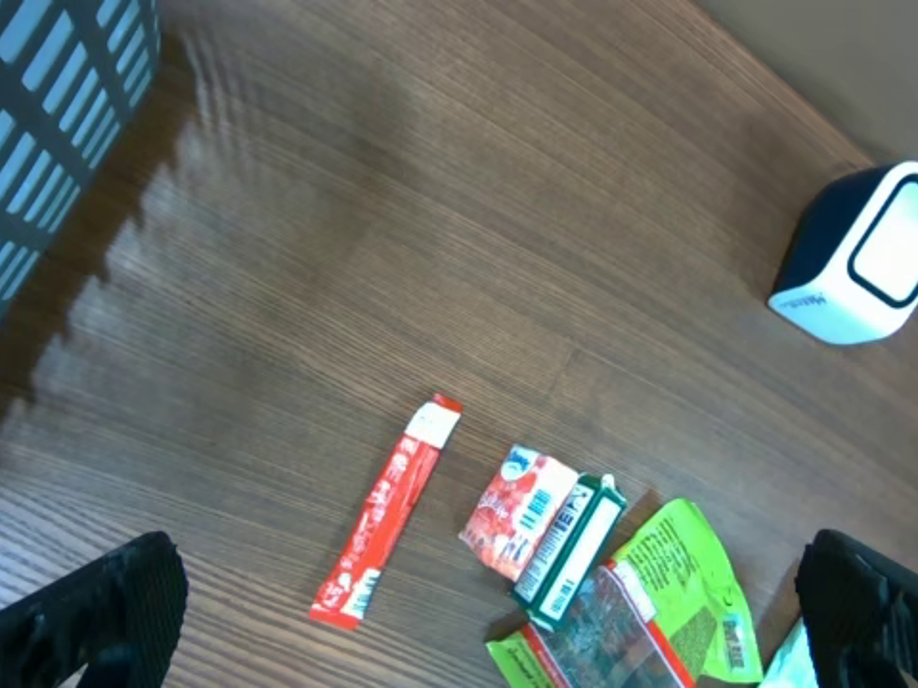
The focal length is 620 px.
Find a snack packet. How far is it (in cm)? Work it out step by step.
Pixel: (528, 488)
Edge pixels: (485, 562), (547, 457)
Apparent size = √((547 − 485)² + (562 − 457)²) = 122 px
True size ≈ 7.2 cm
Depth = focal length × true size / apparent size = 620 × 7.2 / 122 = 36.6 cm
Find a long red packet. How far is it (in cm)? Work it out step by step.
Pixel: (343, 599)
Edge pixels: (331, 623), (445, 396)
Apparent size = √((445 − 331)² + (623 − 396)²) = 254 px
True size ≈ 15.3 cm
Depth = focal length × true size / apparent size = 620 × 15.3 / 254 = 37.3 cm
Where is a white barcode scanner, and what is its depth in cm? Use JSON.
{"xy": [886, 218], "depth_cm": 43.4}
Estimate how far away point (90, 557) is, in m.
0.336
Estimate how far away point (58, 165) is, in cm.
24.7
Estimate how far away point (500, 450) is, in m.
0.417
